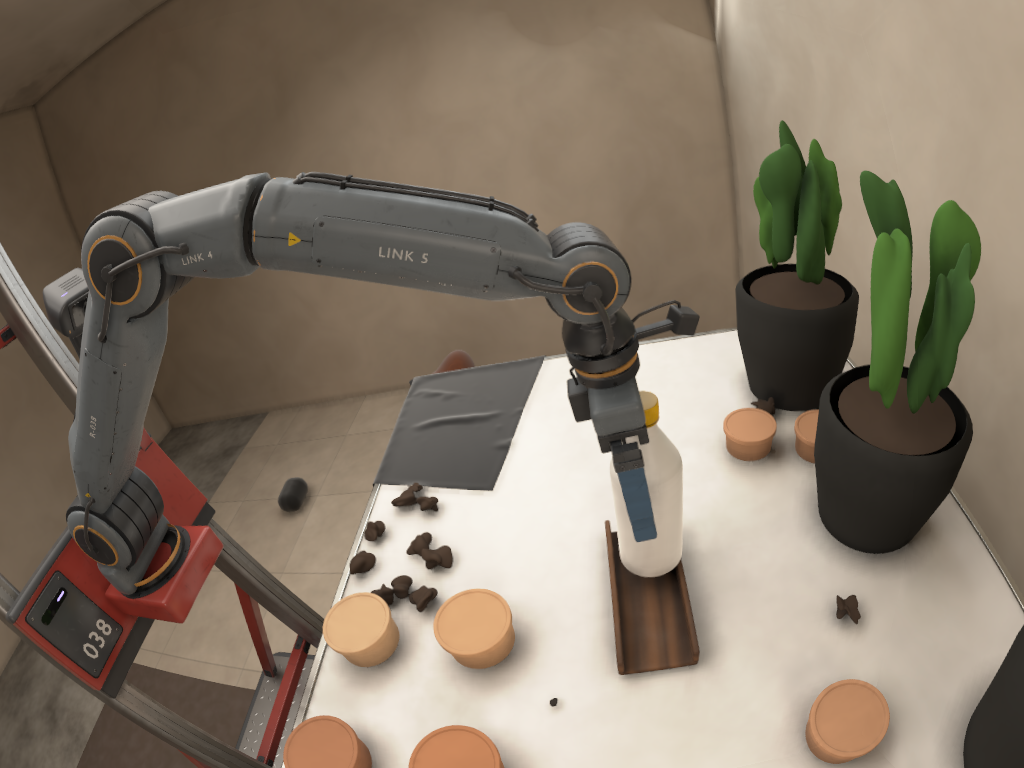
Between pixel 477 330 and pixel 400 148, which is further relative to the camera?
pixel 477 330

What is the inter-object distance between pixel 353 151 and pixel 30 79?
6.643 ft

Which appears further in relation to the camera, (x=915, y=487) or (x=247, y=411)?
(x=247, y=411)

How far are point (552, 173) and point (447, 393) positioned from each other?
4.617ft

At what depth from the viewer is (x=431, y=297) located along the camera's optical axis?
8.356 feet

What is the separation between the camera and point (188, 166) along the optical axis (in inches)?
85.93

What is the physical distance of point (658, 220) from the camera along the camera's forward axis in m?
2.265

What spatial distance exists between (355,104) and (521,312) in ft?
4.250

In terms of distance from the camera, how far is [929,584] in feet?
1.678

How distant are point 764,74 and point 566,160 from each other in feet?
3.140

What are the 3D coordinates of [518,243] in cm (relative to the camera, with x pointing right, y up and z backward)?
(0.5, 11.1, -39.8)

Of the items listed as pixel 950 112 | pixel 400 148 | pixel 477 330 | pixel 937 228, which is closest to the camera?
pixel 937 228

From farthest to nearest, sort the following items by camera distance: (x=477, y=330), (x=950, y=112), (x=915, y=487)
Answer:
(x=477, y=330) > (x=950, y=112) > (x=915, y=487)

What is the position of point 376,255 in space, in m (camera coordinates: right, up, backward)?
(-0.106, 0.101, -0.388)

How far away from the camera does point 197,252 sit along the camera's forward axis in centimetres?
36.9

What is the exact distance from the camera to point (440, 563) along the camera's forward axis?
0.764 meters

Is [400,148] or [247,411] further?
[247,411]

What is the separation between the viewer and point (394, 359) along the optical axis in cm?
275.4

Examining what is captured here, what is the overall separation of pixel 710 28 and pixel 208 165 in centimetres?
249.4

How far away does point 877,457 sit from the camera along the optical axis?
498 millimetres

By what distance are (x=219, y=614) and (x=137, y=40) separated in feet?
9.280

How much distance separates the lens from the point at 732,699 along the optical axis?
491mm

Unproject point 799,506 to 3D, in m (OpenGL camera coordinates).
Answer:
(0.446, -0.190, -0.704)
